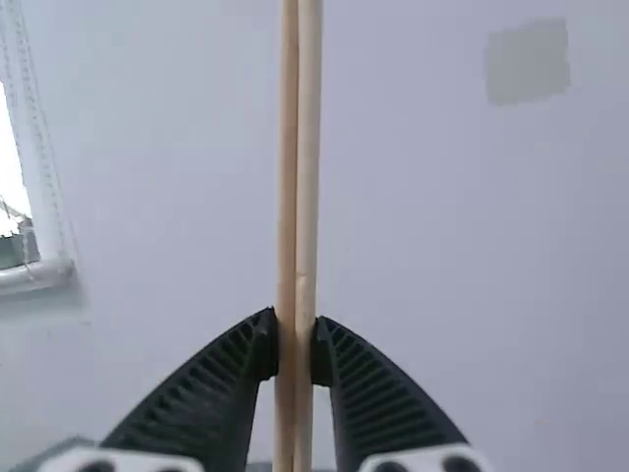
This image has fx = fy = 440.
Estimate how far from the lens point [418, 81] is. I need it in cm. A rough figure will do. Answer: I'd estimate 38 cm.
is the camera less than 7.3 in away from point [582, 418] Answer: nope
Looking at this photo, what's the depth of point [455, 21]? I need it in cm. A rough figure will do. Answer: The camera is 36 cm from point [455, 21].
